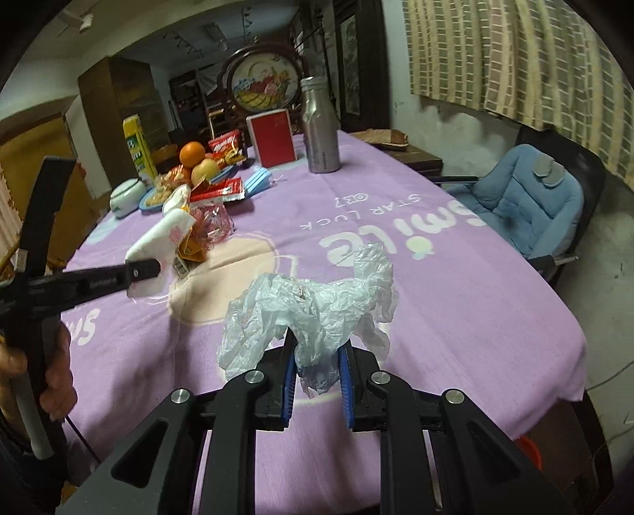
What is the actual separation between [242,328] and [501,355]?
0.203 metres

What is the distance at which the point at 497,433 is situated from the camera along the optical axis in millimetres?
43

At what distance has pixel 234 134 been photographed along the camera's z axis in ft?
1.925

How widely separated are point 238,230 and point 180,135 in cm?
373.0

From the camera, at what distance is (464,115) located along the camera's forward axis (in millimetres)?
878

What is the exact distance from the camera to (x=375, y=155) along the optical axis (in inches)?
20.83

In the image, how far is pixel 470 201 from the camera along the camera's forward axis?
0.795 meters

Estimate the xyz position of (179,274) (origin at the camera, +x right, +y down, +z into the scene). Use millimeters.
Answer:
(-191, 6, 298)

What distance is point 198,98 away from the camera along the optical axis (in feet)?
11.336

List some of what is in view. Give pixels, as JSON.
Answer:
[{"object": "crumpled bag", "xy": [313, 305]}]

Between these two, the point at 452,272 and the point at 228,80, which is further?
the point at 228,80

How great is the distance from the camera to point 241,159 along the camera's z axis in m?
0.595

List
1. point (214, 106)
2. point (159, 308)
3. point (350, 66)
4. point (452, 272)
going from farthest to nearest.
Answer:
1. point (214, 106)
2. point (350, 66)
3. point (159, 308)
4. point (452, 272)

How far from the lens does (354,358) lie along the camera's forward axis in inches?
3.42

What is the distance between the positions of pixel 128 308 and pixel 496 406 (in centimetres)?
43.5

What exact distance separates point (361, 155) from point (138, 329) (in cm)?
56.8

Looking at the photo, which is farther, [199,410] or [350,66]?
[350,66]

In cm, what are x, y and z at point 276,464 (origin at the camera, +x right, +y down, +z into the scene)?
(-2.9, 13.6, 13.0)
